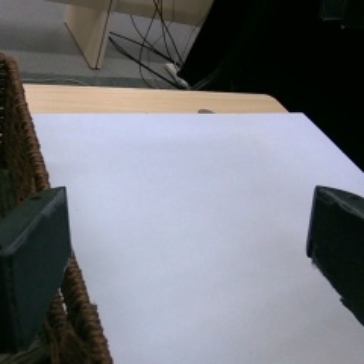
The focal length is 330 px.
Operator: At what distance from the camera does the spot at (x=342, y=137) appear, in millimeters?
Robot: around 1255 millimeters
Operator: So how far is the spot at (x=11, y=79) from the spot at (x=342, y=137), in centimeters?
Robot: around 123.4 centimeters
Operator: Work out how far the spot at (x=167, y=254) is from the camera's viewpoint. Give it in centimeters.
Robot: around 35.5 centimeters
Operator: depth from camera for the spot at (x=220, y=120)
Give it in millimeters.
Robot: around 598 millimeters
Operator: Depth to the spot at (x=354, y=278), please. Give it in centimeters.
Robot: around 8.4 centimeters
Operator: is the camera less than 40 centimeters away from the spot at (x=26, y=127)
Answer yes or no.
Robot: yes
